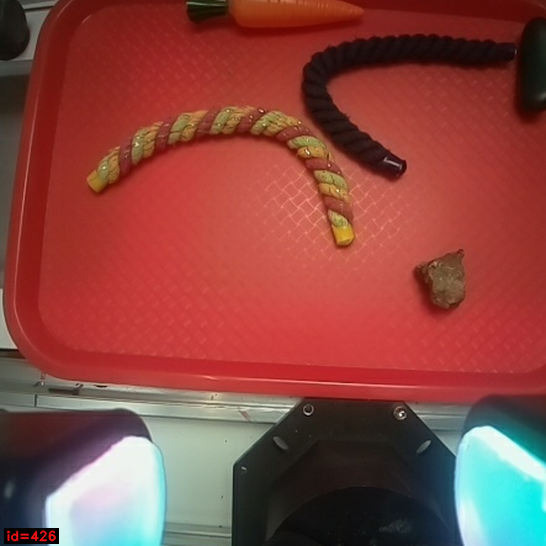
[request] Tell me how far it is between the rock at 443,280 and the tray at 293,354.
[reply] 110 mm
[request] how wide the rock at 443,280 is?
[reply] 28 mm
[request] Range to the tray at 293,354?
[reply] 281 mm
